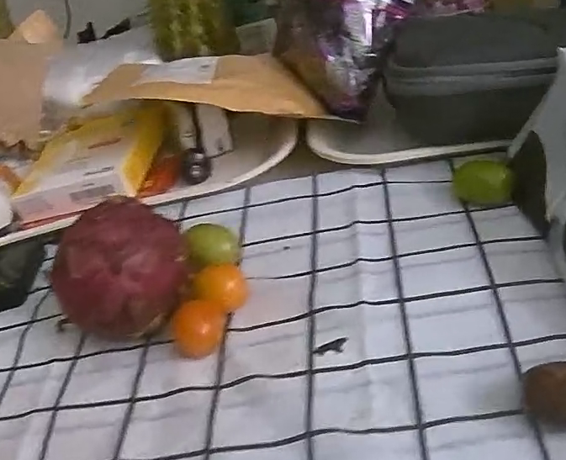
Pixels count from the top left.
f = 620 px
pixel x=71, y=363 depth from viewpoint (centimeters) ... 34.4
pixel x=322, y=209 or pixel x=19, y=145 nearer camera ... pixel x=322, y=209
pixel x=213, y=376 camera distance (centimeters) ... 30.5
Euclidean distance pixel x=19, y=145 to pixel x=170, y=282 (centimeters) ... 28.3
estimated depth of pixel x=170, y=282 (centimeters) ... 32.7
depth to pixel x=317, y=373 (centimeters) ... 28.7
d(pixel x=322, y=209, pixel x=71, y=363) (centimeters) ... 18.2
